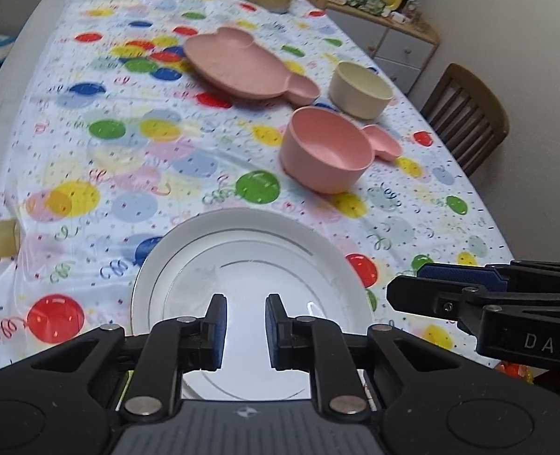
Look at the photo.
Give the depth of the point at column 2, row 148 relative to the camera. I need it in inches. 11.5 in
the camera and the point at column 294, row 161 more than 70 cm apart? nope
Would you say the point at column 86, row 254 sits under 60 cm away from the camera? yep
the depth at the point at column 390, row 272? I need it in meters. 0.383 m
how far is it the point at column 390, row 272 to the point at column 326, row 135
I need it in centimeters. 19.6 cm
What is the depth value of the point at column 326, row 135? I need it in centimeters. 44.9 cm
